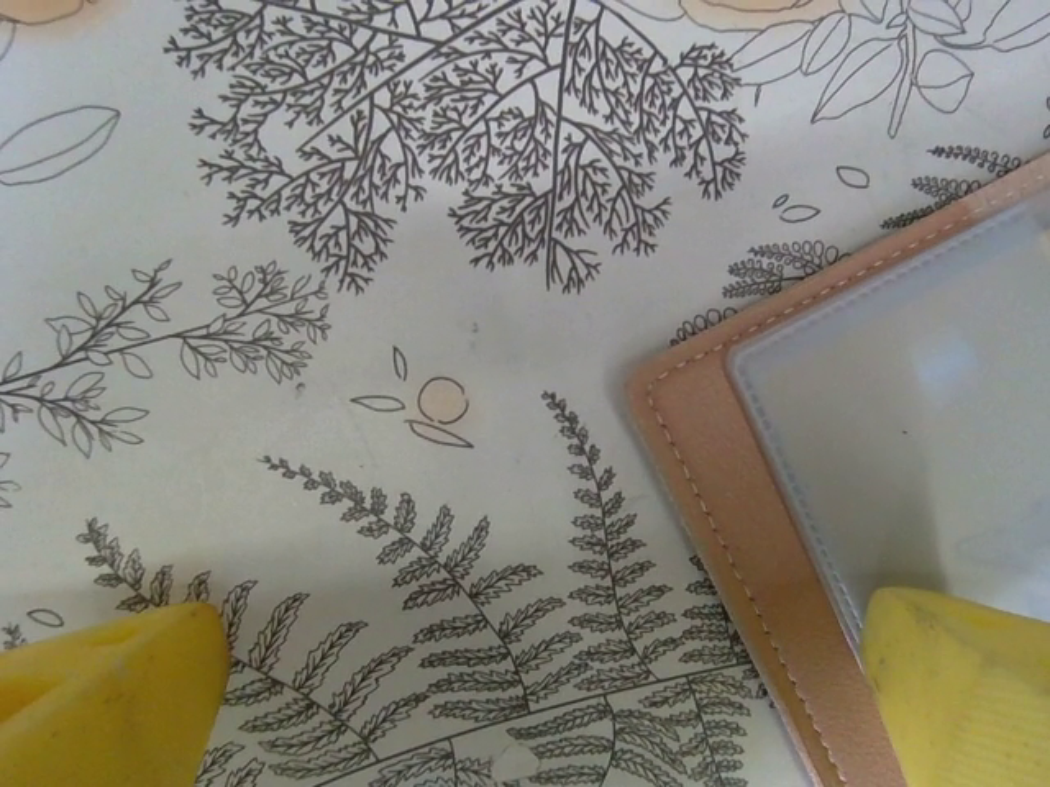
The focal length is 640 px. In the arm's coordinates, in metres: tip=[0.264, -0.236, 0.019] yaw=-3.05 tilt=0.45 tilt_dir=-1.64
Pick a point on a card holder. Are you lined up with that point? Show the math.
Card holder: at (844, 438)
Spot straight below the gripper: (540, 616)
Gap right in the image ≈ 0.048 m
Gap up in the image ≈ 0.027 m
Image right, in the arm's axes = (cos(yaw), sin(yaw)) = (cos(-3.05), sin(-3.05)) = (-0.996, -0.091)
Image up, in the arm's axes = (-sin(yaw), cos(yaw)) = (0.091, -0.996)
Move = gap right × image right + gap up × image up = 0.048 × (-0.996, -0.091) + 0.027 × (0.091, -0.996) = (-0.045, -0.031) m
New position = tip + move = (0.264, -0.236) + (-0.045, -0.031) = (0.219, -0.267) m
Length of the move = √((-0.045)² + (-0.031)²) = 0.055 m
Lined up (within 0.02 m)? 0.055 ≥ 0.02, so no
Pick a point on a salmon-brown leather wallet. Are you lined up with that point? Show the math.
Salmon-brown leather wallet: at (686, 405)
Spot straight below the gripper: (540, 616)
Gap right in the image ≈ 0.023 m
Gap up in the image ≈ 0.032 m
Image right, in the arm's axes = (cos(yaw), sin(yaw)) = (cos(-3.05), sin(-3.05)) = (-0.996, -0.091)
Image up, in the arm's axes = (-sin(yaw), cos(yaw)) = (0.091, -0.996)
Move = gap right × image right + gap up × image up = 0.023 × (-0.996, -0.091) + 0.032 × (0.091, -0.996) = (-0.020, -0.034) m
New position = tip + move = (0.264, -0.236) + (-0.020, -0.034) = (0.244, -0.270) m
Length of the move = √((-0.020)² + (-0.034)²) = 0.039 m
Lined up (within 0.02 m)? 0.039 ≥ 0.02, so no
